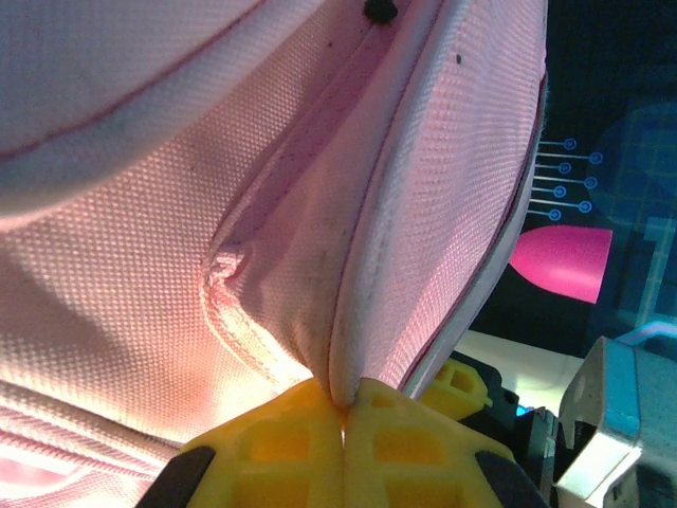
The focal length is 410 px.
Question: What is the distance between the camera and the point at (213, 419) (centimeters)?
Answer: It's about 12.1 cm away.

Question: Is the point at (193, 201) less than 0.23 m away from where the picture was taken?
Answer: yes

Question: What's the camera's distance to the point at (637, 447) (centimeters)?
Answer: The camera is 10.9 cm from the point at (637, 447).

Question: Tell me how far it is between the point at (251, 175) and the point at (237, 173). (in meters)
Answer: Roughly 0.004 m.

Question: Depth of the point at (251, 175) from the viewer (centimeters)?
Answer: Its depth is about 11.2 cm.

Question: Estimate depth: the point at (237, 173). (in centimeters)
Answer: Roughly 11.0 cm.

